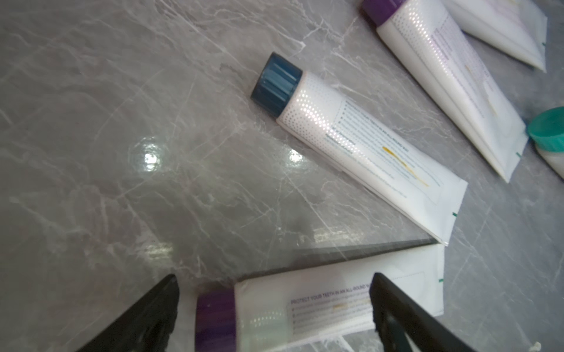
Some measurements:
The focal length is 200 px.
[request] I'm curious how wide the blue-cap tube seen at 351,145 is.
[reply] 1.3in
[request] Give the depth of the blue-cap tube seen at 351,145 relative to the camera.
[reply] 4.3in
